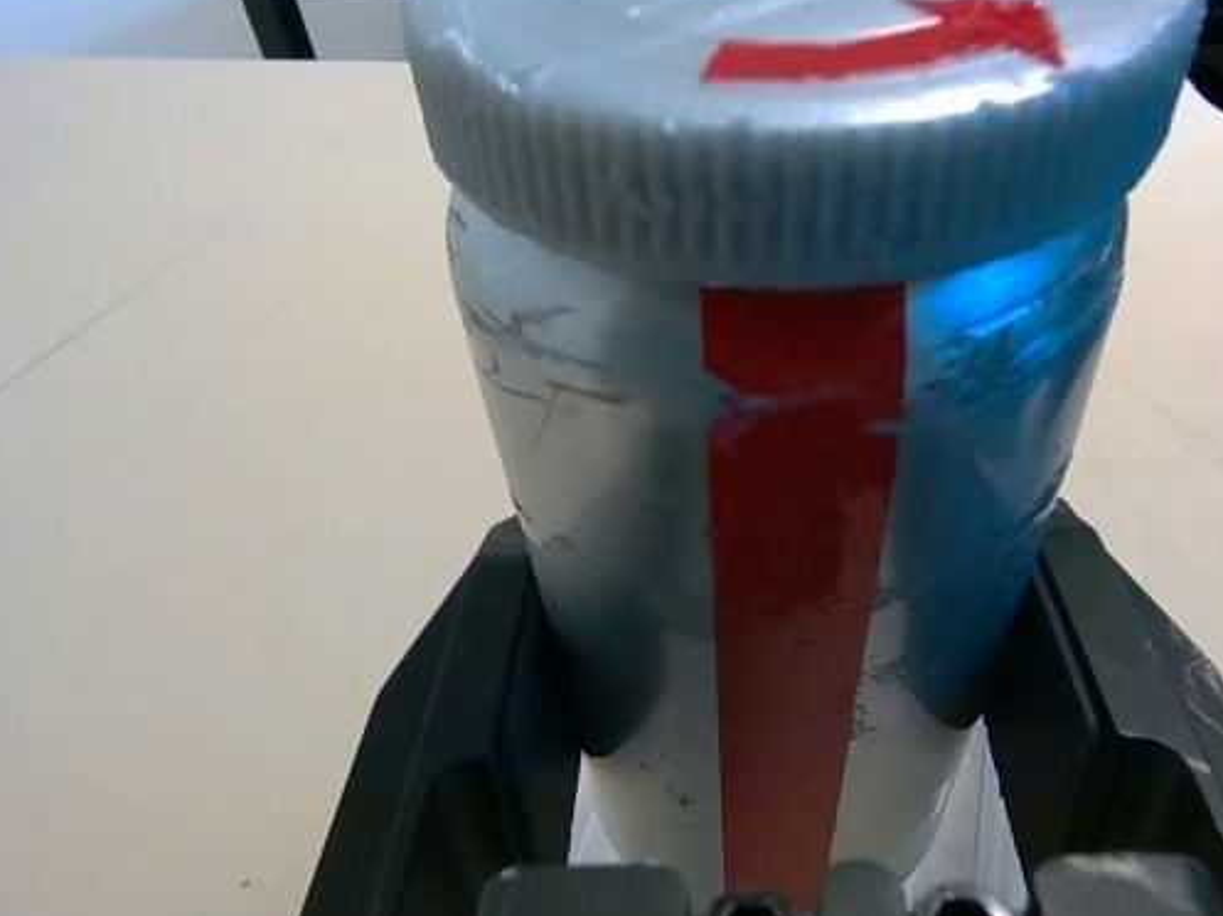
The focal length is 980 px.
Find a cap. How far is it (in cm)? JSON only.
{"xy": [712, 84], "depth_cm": 5.3}
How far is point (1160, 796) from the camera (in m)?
0.077
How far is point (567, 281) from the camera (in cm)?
6.4
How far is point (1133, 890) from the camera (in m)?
0.062
